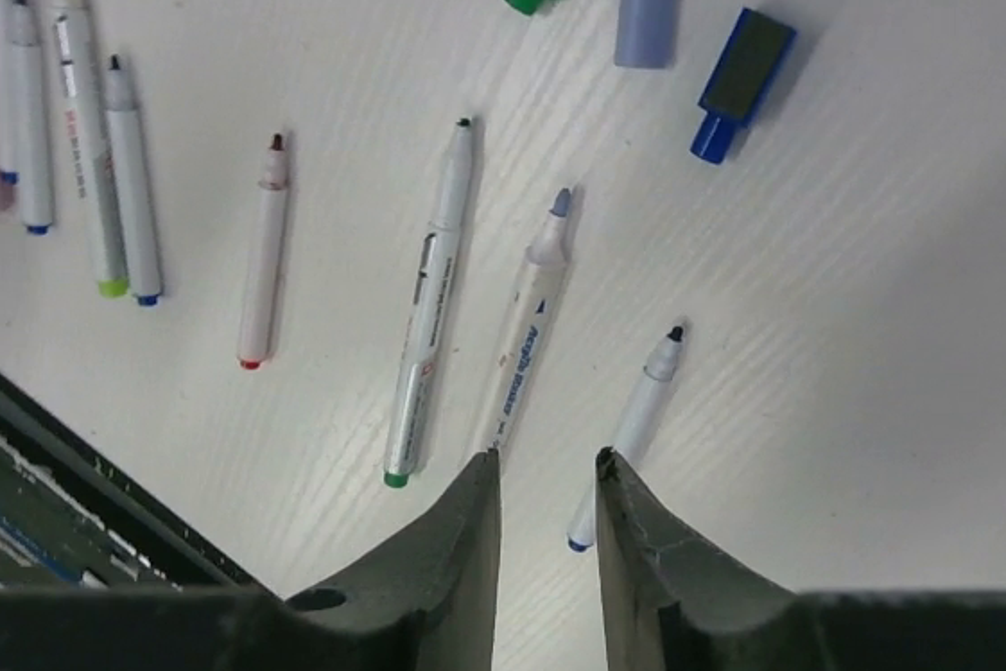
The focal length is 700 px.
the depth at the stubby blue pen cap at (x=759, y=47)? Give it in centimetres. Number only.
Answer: 15
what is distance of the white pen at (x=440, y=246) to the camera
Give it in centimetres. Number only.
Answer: 20
